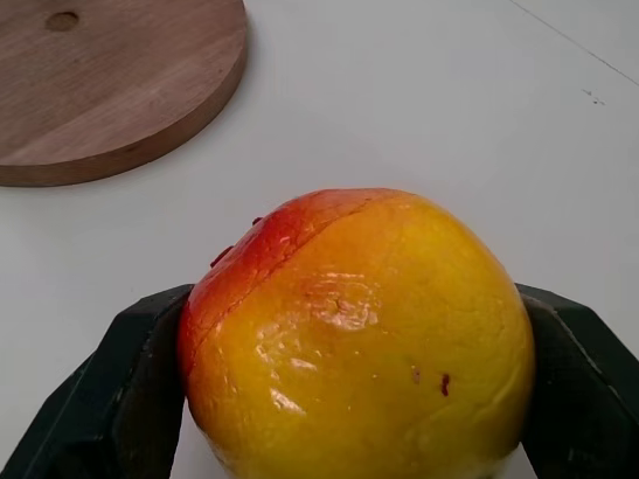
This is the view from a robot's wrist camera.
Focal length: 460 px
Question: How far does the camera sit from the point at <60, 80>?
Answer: 16.0cm

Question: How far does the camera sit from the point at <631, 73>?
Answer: 21.4cm

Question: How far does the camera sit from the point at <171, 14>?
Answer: 18.2cm

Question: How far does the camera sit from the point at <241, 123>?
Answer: 17.2cm

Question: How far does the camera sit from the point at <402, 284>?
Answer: 6.8cm

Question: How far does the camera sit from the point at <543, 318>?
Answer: 7.8cm

